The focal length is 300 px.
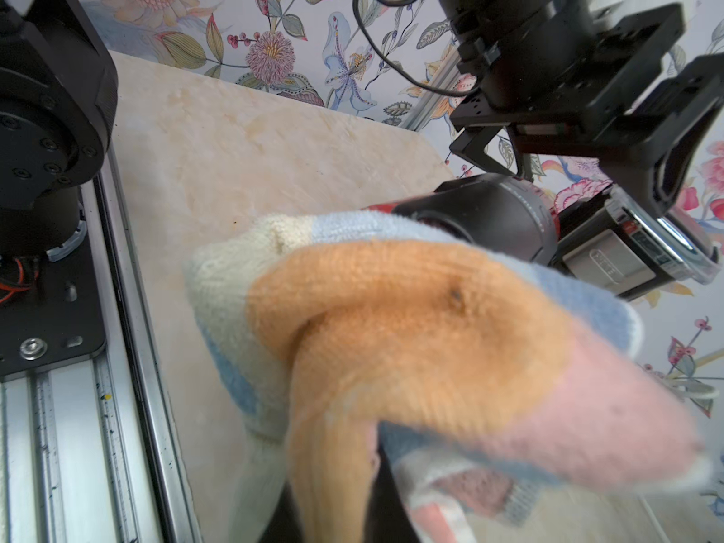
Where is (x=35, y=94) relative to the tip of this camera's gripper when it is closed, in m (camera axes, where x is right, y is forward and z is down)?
(-0.125, 0.013, -0.115)

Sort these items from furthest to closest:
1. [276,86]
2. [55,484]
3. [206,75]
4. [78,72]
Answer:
[276,86]
[206,75]
[55,484]
[78,72]

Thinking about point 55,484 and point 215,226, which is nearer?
point 55,484

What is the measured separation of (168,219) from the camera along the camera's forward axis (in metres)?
0.276

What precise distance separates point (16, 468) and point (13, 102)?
173mm

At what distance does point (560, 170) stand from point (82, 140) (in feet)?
2.540

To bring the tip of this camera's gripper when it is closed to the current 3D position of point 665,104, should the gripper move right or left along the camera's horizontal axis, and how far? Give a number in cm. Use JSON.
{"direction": "right", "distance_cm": 14.9}

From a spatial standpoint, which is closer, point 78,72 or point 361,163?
point 78,72

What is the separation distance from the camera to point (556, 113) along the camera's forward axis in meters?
0.164

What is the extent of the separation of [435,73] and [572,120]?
2.260ft

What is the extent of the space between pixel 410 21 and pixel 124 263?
0.649 metres

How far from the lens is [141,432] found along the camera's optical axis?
0.189 m

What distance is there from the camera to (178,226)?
27.8 cm

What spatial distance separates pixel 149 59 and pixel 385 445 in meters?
0.586

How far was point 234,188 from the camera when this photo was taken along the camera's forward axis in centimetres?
34.6

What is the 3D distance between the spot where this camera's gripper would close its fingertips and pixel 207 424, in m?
0.163

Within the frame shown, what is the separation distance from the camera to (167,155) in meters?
0.315

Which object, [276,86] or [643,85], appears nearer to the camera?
[643,85]

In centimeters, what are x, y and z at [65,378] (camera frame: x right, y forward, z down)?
(-18.9, 17.8, 6.4)

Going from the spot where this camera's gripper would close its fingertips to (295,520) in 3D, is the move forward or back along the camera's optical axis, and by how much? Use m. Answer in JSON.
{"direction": "back", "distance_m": 0.038}

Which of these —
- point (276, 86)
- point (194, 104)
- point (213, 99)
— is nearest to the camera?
point (194, 104)

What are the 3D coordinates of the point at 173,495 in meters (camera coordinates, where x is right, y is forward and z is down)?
(-0.118, 0.183, 0.130)

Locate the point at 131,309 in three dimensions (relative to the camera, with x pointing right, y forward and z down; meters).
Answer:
(-0.179, 0.220, 0.027)

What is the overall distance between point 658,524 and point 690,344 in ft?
0.924

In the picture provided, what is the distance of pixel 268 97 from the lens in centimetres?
50.4

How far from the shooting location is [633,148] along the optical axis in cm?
15.0

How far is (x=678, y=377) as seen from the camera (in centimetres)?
59.5
